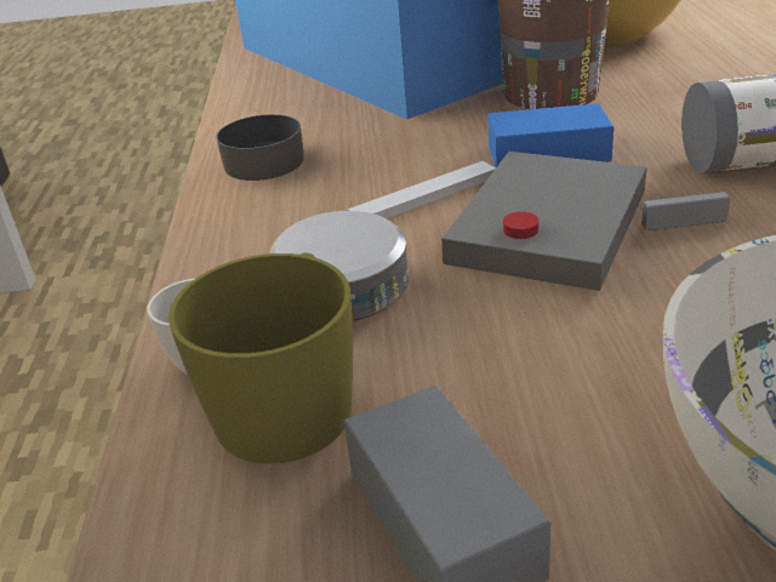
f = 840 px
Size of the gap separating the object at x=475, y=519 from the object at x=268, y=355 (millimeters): 19
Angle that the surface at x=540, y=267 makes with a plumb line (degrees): 0
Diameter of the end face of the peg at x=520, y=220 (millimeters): 23
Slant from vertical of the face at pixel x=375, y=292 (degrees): 0
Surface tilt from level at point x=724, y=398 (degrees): 55
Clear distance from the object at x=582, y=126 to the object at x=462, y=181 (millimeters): 6
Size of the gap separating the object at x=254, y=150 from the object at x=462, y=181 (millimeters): 99
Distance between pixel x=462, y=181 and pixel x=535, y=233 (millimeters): 116
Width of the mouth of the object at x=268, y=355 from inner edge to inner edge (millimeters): 82
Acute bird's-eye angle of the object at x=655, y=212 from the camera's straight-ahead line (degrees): 88
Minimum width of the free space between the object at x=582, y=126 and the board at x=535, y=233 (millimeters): 6
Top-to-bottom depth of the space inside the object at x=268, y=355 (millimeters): 69
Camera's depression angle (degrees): 34
